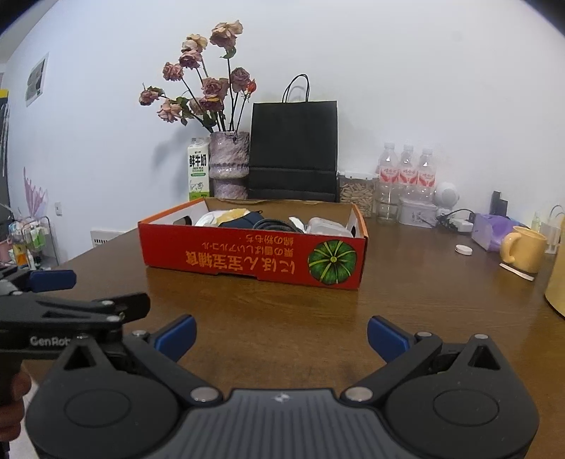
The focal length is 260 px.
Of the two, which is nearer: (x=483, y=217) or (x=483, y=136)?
(x=483, y=217)

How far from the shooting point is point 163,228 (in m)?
0.345

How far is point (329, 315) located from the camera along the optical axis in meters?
0.278

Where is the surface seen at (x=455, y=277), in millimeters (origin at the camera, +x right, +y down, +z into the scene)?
(278, 37, 360)

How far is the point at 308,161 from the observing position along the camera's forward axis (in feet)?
2.299

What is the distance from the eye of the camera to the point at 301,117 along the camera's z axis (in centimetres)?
66.6

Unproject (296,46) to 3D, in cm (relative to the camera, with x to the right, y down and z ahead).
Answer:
(4.3, -68.9, 66.9)

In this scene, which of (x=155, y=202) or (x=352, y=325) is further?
(x=155, y=202)

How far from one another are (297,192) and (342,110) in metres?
0.312

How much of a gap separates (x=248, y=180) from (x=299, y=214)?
0.355 meters

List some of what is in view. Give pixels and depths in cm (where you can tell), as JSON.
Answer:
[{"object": "coiled black cable", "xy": [273, 223]}, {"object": "white lid", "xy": [463, 250], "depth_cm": 45.9}, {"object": "purple tissue pack", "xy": [491, 231], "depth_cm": 47.2}, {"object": "yellow mug", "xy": [524, 249]}, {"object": "white plastic container", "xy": [326, 226], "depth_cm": 38.6}]

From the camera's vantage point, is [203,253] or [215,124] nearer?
[203,253]

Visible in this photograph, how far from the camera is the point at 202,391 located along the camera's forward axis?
5.7cm

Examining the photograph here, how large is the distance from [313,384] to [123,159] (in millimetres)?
1201

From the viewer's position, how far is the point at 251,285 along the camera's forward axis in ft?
1.109

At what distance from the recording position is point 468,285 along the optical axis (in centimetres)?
33.4

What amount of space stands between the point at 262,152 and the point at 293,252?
507 millimetres

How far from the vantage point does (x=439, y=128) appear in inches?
25.99
